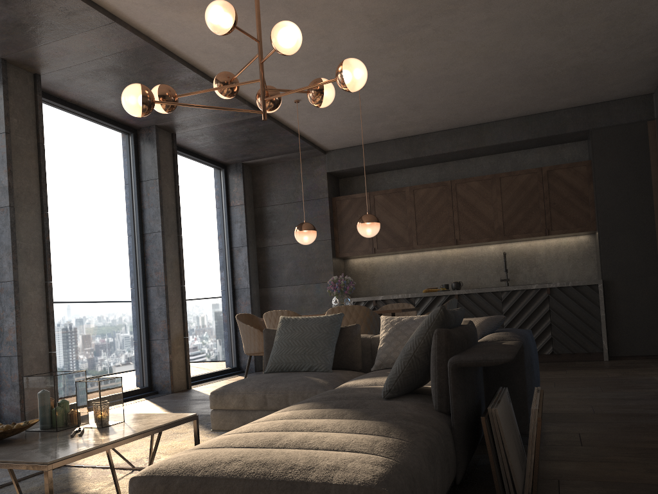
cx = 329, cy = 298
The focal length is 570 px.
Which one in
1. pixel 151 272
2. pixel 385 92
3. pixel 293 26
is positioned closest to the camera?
pixel 293 26

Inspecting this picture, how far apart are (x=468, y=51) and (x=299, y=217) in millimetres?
3645

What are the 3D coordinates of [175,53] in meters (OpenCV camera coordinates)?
(-1.30, -2.08, 4.80)

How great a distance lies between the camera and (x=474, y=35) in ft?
15.9

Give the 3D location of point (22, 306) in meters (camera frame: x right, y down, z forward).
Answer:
(-2.50, 0.06, 4.64)

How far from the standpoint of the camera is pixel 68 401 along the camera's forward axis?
2.70 m

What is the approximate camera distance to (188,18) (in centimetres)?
427

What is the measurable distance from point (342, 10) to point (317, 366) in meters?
2.68

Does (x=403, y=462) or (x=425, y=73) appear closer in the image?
(x=403, y=462)

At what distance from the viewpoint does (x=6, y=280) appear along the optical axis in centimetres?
456

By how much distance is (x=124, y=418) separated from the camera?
113 inches

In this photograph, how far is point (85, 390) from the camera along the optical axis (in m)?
2.68

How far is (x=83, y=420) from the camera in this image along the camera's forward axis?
2680mm

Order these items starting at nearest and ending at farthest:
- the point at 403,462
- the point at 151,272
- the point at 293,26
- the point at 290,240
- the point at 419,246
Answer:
the point at 403,462 < the point at 293,26 < the point at 151,272 < the point at 419,246 < the point at 290,240

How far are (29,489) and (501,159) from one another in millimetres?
6757

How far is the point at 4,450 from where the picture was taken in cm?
228

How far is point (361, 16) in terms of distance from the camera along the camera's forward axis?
173 inches

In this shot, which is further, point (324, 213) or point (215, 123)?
point (324, 213)

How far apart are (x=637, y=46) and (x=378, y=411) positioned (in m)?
4.92

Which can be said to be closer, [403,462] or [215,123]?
[403,462]

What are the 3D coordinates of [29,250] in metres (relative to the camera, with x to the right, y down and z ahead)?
(-2.50, -0.40, 4.74)

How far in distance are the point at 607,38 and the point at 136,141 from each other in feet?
16.1

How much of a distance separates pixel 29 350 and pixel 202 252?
3.17 meters
